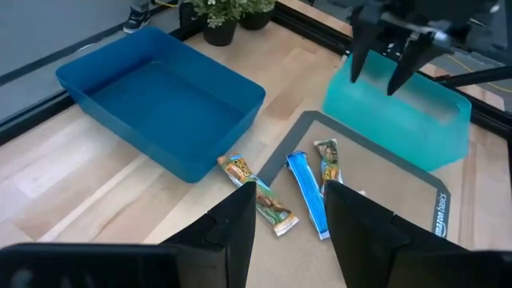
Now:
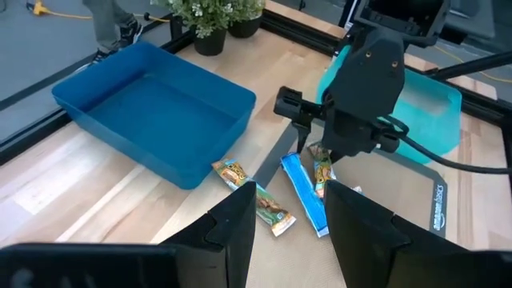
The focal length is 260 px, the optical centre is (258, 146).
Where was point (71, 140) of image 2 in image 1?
[73, 124]
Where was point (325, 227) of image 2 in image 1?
[326, 228]
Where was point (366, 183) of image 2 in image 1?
[372, 188]
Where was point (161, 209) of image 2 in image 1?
[162, 201]
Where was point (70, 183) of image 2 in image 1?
[71, 168]
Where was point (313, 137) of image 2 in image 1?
[320, 137]
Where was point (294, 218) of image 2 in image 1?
[296, 219]
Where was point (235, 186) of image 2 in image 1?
[239, 183]
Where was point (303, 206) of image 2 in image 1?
[307, 207]
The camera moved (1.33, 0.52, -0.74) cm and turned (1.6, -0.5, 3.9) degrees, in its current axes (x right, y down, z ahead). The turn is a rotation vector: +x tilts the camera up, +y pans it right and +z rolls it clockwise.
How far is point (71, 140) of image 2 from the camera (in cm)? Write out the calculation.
Match in image 1: (73, 124)
Lens distortion: small
Corrected for the turn = (73, 124) rotated by (-1.6, 0.5, -3.9) degrees = (76, 144)
Disparity in x = 76 - 71 = 5 px, too small to triangulate
Depth by eye ≈ 39.8 cm
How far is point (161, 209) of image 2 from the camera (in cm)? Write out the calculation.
Match in image 1: (162, 201)
Lens distortion: small
Corrected for the turn = (162, 201) rotated by (-1.6, 0.5, -3.9) degrees = (168, 215)
Disparity in x = 168 - 161 = 7 px, too small to triangulate
Depth by eye ≈ 35.3 cm
